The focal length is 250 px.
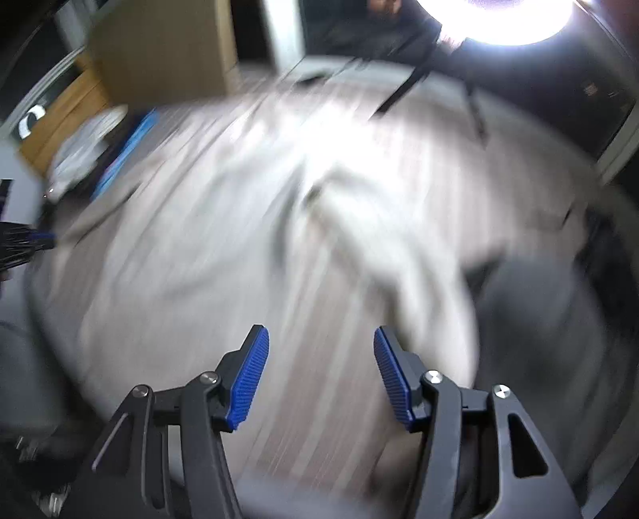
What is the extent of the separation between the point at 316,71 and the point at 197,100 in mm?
270

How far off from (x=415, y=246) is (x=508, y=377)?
0.153 metres

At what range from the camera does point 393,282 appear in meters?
0.220

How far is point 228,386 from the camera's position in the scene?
0.070 meters

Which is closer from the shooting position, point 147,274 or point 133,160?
point 147,274

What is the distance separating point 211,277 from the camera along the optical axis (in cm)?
23.7

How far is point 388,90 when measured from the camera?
1.136ft

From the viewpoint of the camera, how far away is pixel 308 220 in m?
0.253

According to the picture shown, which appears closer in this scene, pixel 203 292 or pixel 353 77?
pixel 203 292

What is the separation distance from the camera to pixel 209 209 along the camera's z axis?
273 mm

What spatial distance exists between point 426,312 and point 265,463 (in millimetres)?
204

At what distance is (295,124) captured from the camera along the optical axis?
1.051 feet

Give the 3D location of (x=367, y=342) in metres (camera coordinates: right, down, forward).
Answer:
(0.040, 0.068, 0.202)

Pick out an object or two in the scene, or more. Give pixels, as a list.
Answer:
- dark grey garment (551, 319)

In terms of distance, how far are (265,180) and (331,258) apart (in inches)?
5.21

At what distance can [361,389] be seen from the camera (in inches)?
7.34

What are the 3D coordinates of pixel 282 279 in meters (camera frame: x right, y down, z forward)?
(-0.036, 0.015, 0.230)
